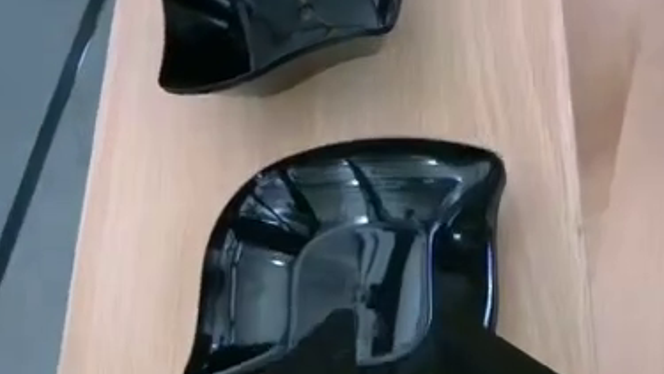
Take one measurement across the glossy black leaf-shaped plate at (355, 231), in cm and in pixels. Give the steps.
Real size ≈ 8.8 cm
Opposite edges: (205, 256), (495, 304)
Apparent size = sqrt((495 - 205)^2 + (304 - 256)^2) = 294 px
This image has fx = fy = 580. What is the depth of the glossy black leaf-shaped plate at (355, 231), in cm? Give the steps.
Depth = focal length * real size / apparent size = 580 * 8.8 / 294 = 17.4 cm
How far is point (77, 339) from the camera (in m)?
0.23
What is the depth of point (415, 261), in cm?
15.5
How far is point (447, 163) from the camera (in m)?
0.16
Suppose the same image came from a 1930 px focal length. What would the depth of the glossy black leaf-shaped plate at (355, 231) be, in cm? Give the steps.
Depth = focal length * real size / apparent size = 1930 * 8.8 / 294 = 57.8 cm
